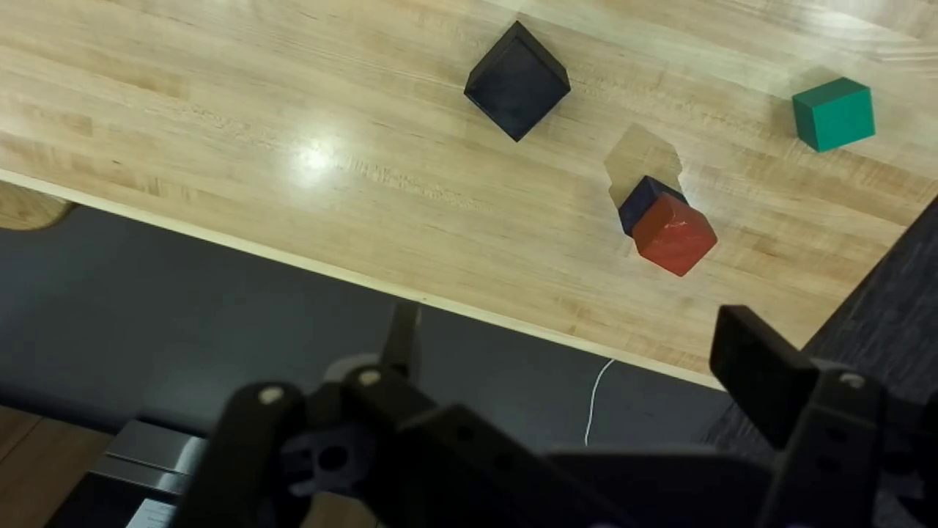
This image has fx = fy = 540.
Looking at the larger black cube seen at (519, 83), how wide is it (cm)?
7.3 cm
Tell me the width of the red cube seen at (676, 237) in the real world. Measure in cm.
6.4 cm
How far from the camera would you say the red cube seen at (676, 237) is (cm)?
48.5 cm
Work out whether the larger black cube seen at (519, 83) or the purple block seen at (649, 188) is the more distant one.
the purple block
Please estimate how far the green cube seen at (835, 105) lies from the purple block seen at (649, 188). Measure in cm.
16.7 cm
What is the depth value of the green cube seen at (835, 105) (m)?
0.463 m
